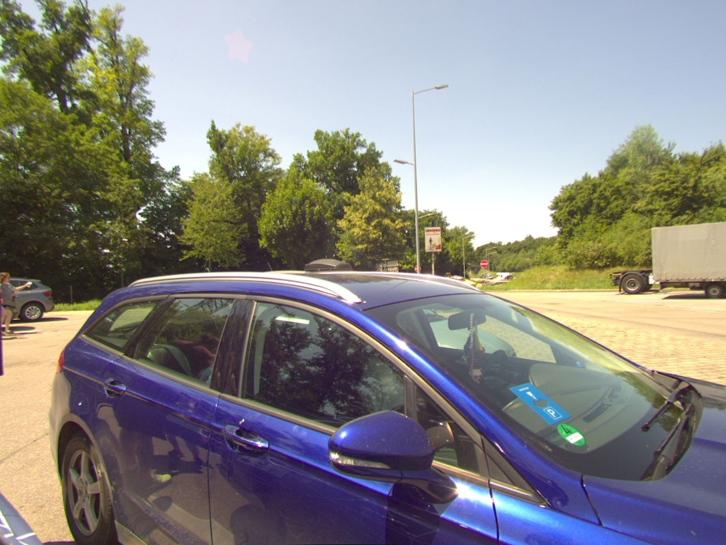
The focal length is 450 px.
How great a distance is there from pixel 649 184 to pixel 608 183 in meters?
3.77

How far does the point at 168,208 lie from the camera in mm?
38040

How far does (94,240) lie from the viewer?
24.7 meters

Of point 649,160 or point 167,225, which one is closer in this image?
point 167,225

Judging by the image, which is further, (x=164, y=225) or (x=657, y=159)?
(x=657, y=159)

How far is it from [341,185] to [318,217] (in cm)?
3786

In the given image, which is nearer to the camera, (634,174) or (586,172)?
(634,174)

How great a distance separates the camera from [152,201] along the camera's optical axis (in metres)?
39.6

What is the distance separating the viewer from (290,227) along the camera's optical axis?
112 ft

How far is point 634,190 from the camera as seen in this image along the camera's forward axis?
47937 mm

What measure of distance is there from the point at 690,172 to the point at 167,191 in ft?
141

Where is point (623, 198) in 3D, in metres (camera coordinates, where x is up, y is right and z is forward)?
(7.67, 27.66, 49.18)

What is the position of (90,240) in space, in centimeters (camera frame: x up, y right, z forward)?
(214, -1837, 2984)

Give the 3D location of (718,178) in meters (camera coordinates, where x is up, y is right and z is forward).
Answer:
(7.18, 27.92, 36.59)

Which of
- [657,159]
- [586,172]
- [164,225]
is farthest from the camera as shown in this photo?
[586,172]

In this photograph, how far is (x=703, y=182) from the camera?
38.0 m

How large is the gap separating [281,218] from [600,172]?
36.2 meters

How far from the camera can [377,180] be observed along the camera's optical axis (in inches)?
976

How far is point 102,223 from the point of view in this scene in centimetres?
2577

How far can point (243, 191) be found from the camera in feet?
142

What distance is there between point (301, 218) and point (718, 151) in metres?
37.0

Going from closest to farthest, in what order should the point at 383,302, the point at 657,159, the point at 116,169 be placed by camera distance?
the point at 383,302 < the point at 116,169 < the point at 657,159

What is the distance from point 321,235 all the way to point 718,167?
3495cm
